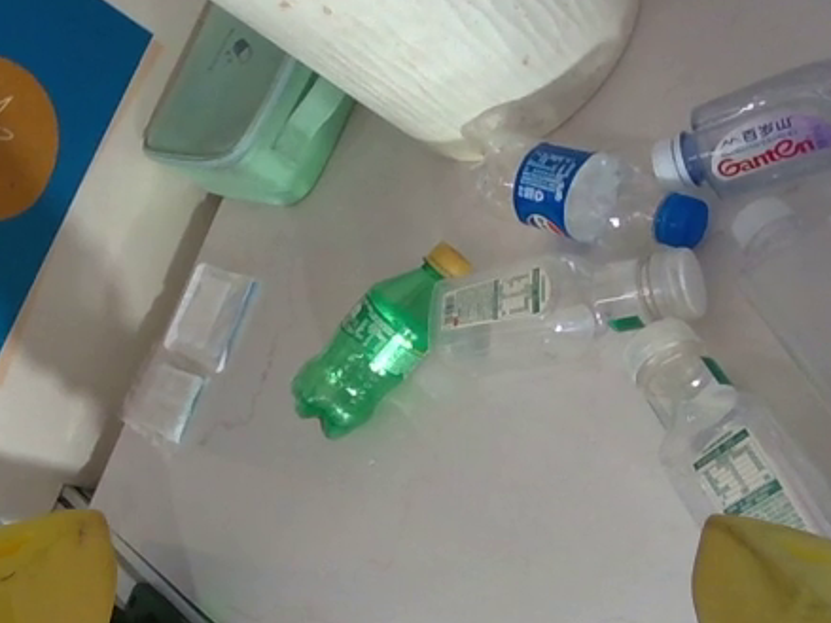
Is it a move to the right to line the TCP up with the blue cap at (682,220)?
yep
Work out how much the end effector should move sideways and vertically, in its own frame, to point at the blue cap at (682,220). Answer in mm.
Shift 158 mm right and 85 mm down.
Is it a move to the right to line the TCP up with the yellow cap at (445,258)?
yep
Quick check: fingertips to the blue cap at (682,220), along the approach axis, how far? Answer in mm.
It's 322 mm.
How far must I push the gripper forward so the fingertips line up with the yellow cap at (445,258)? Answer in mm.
Approx. 401 mm.
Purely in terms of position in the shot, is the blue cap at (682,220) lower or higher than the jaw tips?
In the shot, the blue cap at (682,220) appears higher than the jaw tips.
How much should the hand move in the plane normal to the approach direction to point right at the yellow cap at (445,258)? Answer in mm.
Go 31 mm right and 145 mm down.
